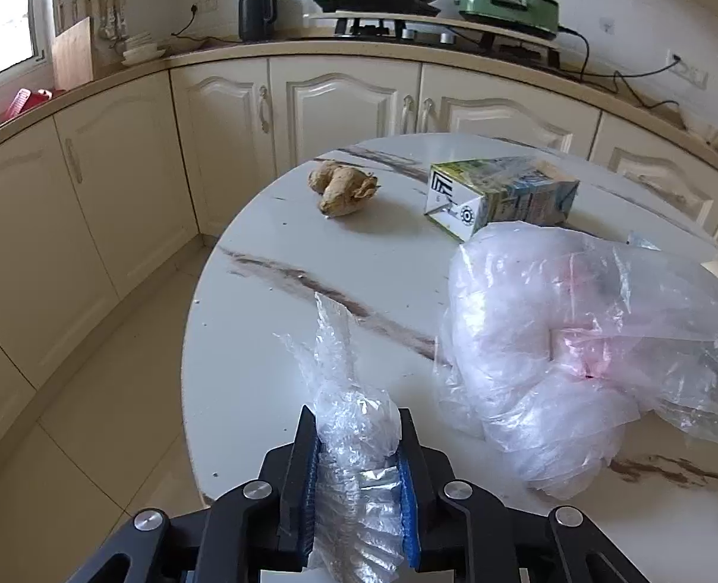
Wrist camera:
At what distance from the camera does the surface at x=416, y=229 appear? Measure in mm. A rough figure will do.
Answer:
295 mm.
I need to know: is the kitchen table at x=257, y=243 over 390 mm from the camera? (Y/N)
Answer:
N.
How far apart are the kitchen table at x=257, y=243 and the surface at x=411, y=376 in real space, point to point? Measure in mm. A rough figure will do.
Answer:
157 mm.
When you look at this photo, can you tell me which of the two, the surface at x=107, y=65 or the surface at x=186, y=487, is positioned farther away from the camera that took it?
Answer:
The surface at x=107, y=65.
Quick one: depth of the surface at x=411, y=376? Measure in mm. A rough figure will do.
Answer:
189 mm.
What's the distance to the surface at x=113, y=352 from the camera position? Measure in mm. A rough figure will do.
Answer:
1111 mm.
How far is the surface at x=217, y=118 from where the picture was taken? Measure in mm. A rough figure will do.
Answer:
1034 mm.
